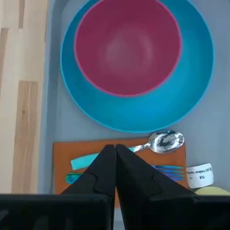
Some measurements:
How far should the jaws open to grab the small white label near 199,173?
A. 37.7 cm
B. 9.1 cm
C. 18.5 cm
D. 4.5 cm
D.
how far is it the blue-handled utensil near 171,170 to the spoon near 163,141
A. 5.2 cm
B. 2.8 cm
A.
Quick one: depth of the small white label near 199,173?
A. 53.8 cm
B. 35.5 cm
B.
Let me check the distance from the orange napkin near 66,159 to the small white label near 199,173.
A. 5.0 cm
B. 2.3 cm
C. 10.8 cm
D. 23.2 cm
D.
